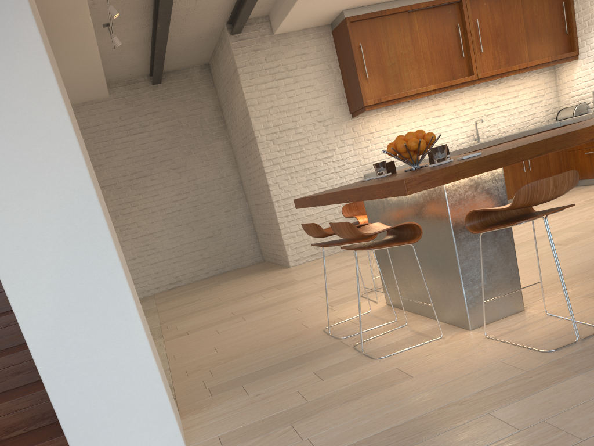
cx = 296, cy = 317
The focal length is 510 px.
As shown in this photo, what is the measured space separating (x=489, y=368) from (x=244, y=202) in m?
6.26

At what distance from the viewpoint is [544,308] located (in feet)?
9.09

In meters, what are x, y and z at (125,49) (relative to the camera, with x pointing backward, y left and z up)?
(-6.01, 2.04, 3.18)

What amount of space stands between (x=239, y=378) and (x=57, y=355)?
1202 mm

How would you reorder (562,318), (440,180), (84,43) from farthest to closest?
1. (84,43)
2. (562,318)
3. (440,180)

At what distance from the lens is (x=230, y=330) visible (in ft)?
14.2

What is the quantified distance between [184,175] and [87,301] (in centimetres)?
602

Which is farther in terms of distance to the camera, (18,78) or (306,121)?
(306,121)

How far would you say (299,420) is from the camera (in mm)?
2322

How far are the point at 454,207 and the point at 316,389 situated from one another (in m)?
1.20

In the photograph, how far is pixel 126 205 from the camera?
749cm

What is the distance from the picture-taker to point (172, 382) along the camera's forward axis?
11.0ft

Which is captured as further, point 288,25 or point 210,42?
point 210,42

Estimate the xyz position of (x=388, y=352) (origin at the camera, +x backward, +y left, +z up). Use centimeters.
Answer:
(-284, -52, -20)

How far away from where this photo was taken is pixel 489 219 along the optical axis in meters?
2.54

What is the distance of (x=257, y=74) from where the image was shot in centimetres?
624

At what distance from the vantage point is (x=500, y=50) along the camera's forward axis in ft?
21.9

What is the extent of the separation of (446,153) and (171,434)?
1.99 meters

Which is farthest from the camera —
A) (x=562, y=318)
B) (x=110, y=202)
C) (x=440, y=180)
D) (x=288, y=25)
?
(x=110, y=202)

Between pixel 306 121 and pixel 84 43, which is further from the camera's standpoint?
pixel 306 121

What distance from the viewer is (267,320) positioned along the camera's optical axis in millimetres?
4305

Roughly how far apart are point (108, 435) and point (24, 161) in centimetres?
115

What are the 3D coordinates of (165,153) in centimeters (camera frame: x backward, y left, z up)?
(-752, 196, 243)
